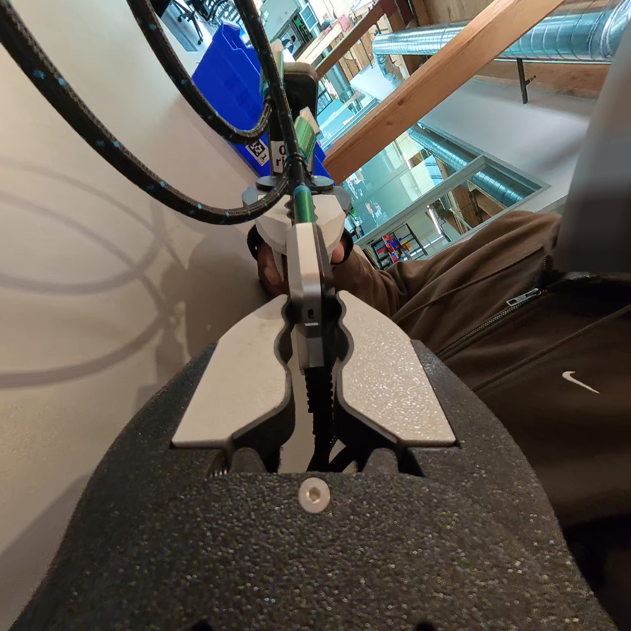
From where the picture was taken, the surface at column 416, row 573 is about 1.6 in away.
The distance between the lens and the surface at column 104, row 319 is 5.9 in.
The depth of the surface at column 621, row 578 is 7.6 in.
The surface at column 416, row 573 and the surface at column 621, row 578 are 11.7 in apart.
